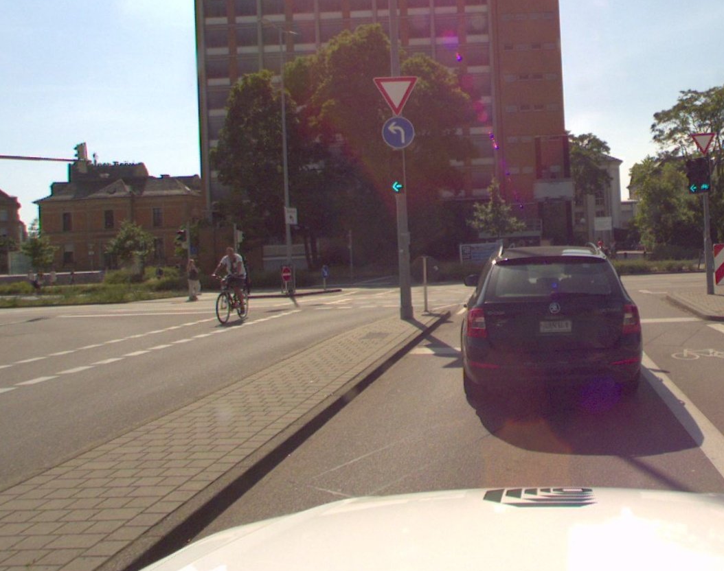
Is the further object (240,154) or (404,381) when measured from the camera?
(240,154)

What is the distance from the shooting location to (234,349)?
11368mm

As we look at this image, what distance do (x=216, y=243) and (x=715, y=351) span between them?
2612 inches

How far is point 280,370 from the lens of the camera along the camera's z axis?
8140 mm

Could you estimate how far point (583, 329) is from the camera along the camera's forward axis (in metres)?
5.34

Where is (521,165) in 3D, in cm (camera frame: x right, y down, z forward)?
(1866, -1379, 7544)

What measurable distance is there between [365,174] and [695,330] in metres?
42.2

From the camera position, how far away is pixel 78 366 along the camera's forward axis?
11200 mm

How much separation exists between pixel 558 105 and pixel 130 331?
6756 cm

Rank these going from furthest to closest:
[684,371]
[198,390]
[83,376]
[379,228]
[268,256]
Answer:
1. [268,256]
2. [379,228]
3. [83,376]
4. [198,390]
5. [684,371]

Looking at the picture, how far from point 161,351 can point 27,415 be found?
456cm

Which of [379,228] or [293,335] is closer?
[293,335]

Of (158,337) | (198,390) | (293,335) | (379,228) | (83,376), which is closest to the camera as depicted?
(198,390)

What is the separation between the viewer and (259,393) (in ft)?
22.7

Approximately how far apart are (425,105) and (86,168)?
27.8 metres

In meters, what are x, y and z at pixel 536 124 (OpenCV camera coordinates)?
(20.42, -18.59, 74.68)

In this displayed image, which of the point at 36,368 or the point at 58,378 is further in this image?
the point at 36,368

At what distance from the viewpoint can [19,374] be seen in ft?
35.8

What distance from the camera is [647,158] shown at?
71275 millimetres

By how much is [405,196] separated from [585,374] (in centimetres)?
4744

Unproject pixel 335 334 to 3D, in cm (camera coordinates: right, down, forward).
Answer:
(-35, 82, 1225)

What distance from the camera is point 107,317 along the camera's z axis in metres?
22.6

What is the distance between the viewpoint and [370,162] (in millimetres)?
50138
